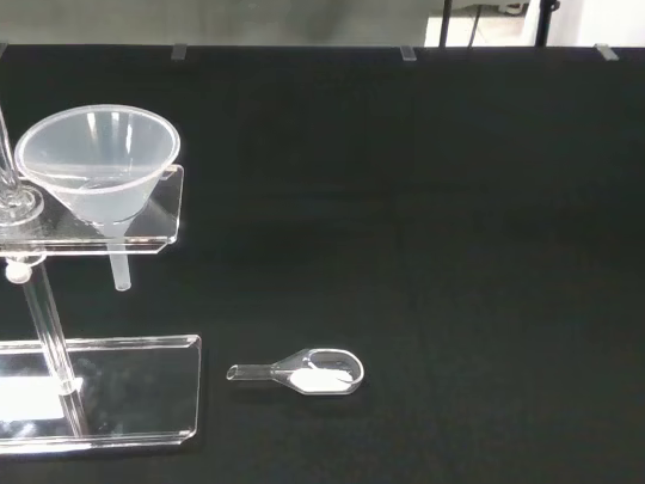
Q1. Report the depth value at the spot at column 355, row 236. Use centimetres.
A1. 71.4

Q2. Depth of the spot at column 577, row 469 from the viewer in centimetres?
A2. 53.3

Q3. Where in the image can you see a funnel? If something is missing from the image, reply "can't see it".
A3. column 99, row 161

